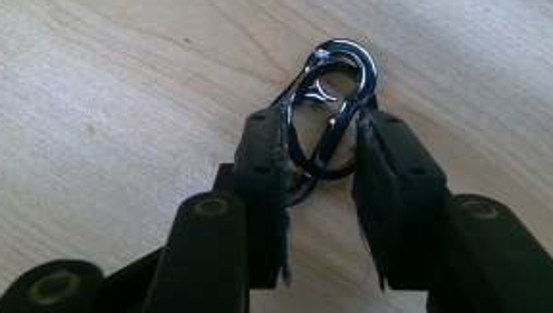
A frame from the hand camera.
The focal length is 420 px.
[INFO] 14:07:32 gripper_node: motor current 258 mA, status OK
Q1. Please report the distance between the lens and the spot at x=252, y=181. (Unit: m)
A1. 0.073

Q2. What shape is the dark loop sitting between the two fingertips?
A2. It is a round ring.

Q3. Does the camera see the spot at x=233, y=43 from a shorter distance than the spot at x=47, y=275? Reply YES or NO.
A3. NO

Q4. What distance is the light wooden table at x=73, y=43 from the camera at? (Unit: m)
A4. 0.113

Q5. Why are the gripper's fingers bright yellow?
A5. They aren't yellow; they're black.

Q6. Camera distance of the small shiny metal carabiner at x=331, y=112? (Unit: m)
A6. 0.097

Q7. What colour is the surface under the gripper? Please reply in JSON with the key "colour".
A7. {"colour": "light beige"}

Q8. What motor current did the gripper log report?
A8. 258 mA

